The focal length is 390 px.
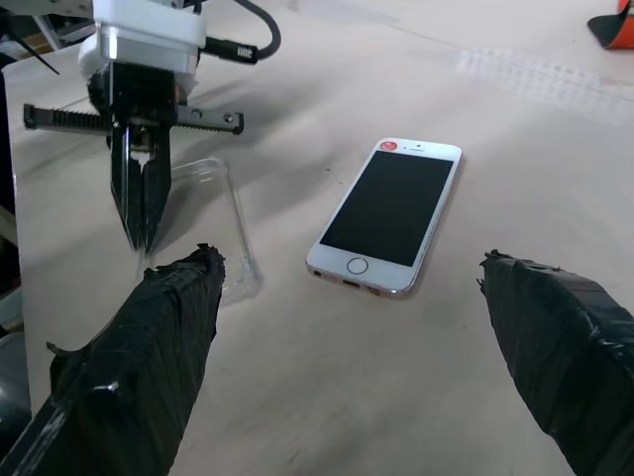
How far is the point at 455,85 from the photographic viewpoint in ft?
0.982

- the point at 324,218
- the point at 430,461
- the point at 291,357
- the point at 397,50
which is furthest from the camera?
the point at 397,50

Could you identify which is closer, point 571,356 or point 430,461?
point 571,356

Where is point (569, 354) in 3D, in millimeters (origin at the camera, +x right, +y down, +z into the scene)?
(44, 20, 67)

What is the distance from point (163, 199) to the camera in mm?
233

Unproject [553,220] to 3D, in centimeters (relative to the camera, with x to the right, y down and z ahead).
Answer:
(11.9, -0.9, 19.3)

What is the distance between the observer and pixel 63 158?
0.325 m

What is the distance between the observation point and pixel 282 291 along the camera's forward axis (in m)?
0.194

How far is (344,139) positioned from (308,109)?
0.185 feet

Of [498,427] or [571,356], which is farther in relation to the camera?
[498,427]

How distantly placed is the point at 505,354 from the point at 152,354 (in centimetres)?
7.7

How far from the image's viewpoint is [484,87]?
290 millimetres

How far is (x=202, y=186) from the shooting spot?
0.862ft

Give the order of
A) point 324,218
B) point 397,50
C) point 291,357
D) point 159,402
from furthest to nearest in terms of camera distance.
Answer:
point 397,50
point 324,218
point 291,357
point 159,402

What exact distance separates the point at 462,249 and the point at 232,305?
117mm

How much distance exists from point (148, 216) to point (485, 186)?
19.3 centimetres

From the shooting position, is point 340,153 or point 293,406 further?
point 340,153

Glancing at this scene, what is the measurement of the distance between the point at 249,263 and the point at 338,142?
11.8 cm

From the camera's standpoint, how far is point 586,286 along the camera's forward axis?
0.237ft

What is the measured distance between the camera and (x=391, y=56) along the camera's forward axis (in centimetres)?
35.6

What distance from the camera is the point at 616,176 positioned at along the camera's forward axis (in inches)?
8.17

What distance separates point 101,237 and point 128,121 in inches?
2.92

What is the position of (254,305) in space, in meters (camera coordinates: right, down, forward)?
(-0.028, 0.033, 0.190)
